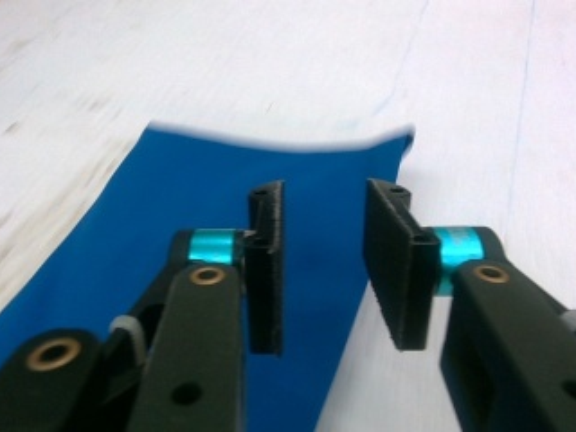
**From the spot at x=281, y=45, how far is the cloth at pixel x=193, y=216?**
Approx. 16.9 centimeters.

**The spot at x=447, y=258 or the cloth at pixel x=193, y=216, farther from camera?**
The cloth at pixel x=193, y=216.

**Distance of the spot at x=63, y=299 relative to the spot at x=301, y=157?**
Approx. 14.6 centimeters.

**Tell me the distance from the camera to the spot at x=301, y=157.**
Approx. 22.3 centimeters.

**Report the depth difference of the spot at x=125, y=33 with respect to the spot at x=83, y=402.**
Approx. 33.3 centimeters.

**Work out how far the spot at x=63, y=299 is from the camera's viewpoint.**
Approx. 19.9 centimeters.

